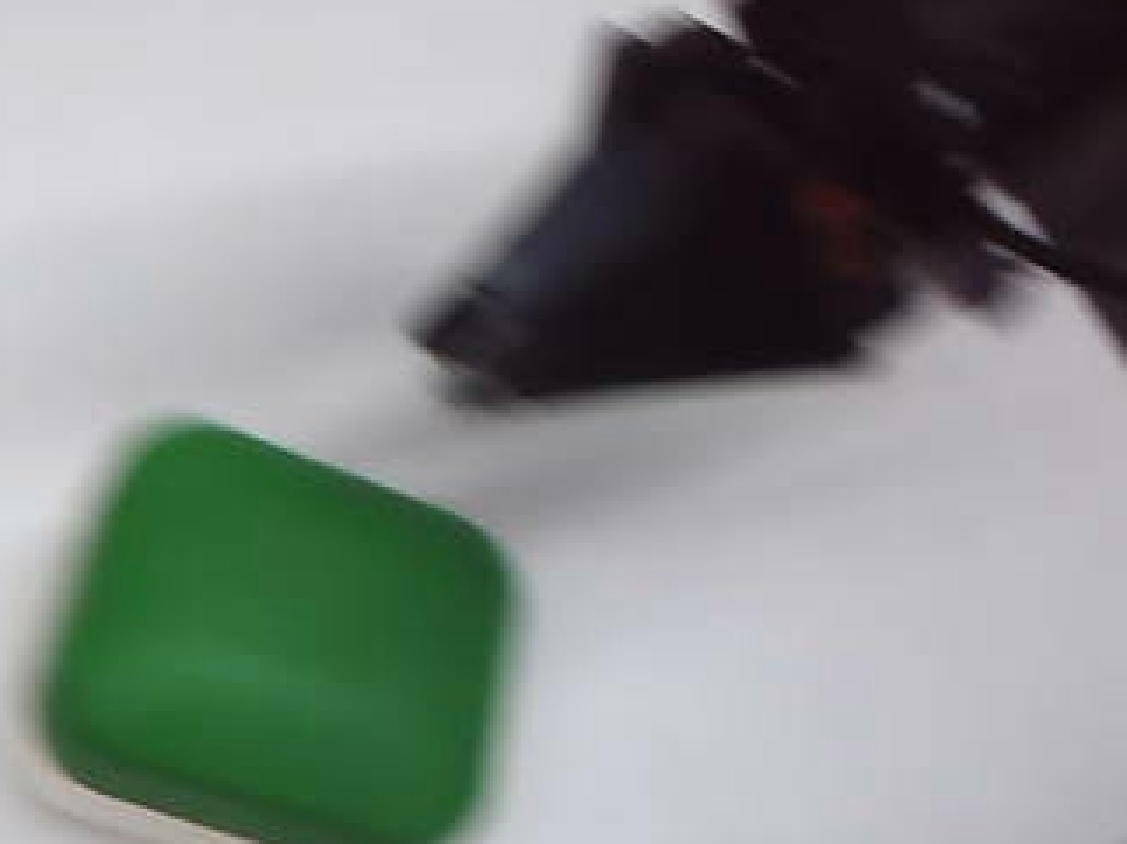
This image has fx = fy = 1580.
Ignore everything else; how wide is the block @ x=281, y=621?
Just about 9.5 centimetres.
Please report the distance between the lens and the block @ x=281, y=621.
33.5 centimetres, roughly.
